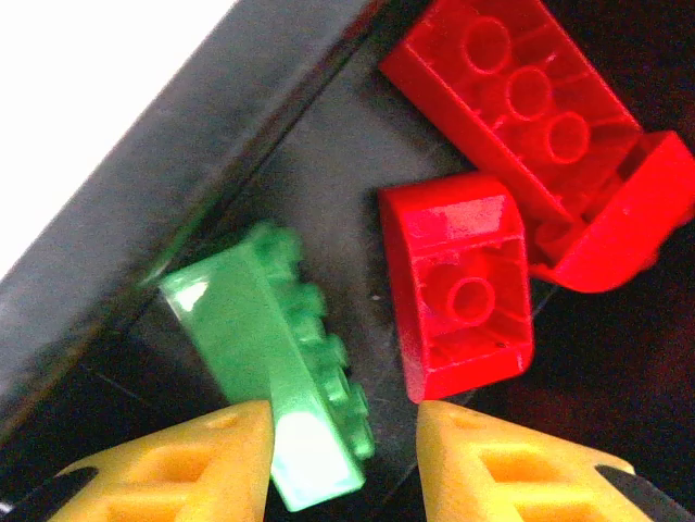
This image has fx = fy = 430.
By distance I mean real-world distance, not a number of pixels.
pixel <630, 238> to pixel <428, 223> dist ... 0.054 metres
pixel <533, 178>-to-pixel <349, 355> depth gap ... 0.025 metres
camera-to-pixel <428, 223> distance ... 0.104 metres
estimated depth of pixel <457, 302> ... 0.114 metres
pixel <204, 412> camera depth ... 0.125 metres
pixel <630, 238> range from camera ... 0.110 metres
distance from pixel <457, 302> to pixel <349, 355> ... 0.038 metres
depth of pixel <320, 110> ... 0.119 metres
